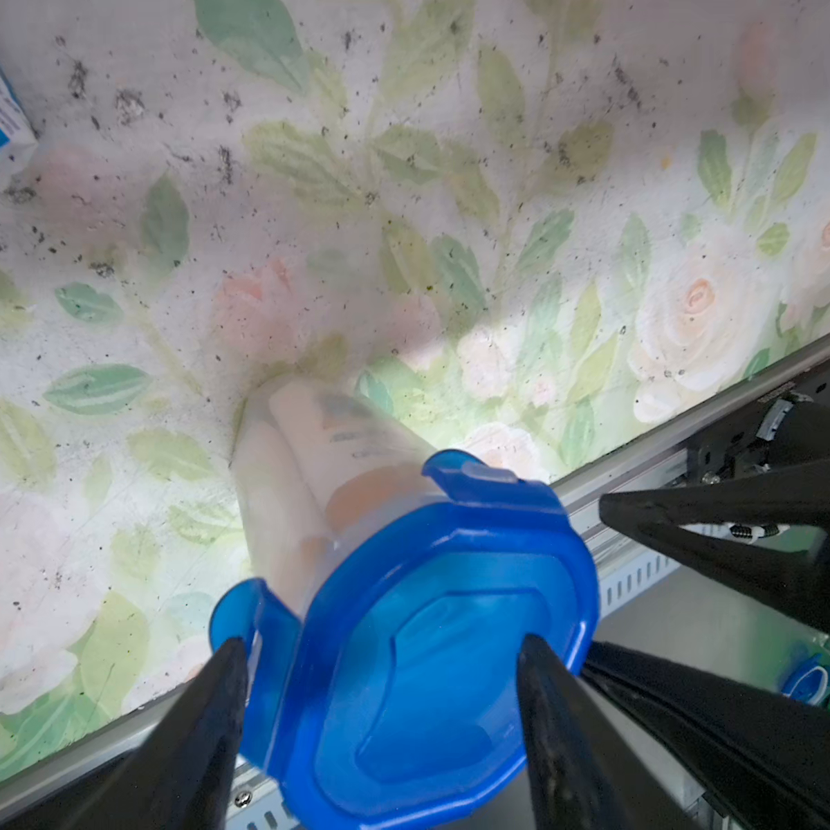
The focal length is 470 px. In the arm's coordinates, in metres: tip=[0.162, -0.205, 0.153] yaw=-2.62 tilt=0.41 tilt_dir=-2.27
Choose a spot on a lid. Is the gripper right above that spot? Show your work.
Lid: pixel (429, 646)
Spot straight below the gripper: (379, 644)
Gap right in the picture: about 0.013 m
Gap up in the picture: about -0.006 m
Picture right, in the arm's axes = (cos(yaw), sin(yaw)) = (cos(-2.62), sin(-2.62)) = (-0.867, -0.498)
Picture up, in the arm's axes = (-sin(yaw), cos(yaw)) = (0.498, -0.867)
Move = gap right * picture right + gap up * picture up = 0.013 * (-0.867, -0.498) + (-0.006) * (0.498, -0.867) = (-0.014, -0.001) m
Target = tip + move = (0.162, -0.205) + (-0.014, -0.001) = (0.148, -0.206) m
Distance to move = sqrt((-0.014)^2 + (-0.001)^2) = 0.014 m
Lined up (within 0.02 m)? 0.014 < 0.02, so yes
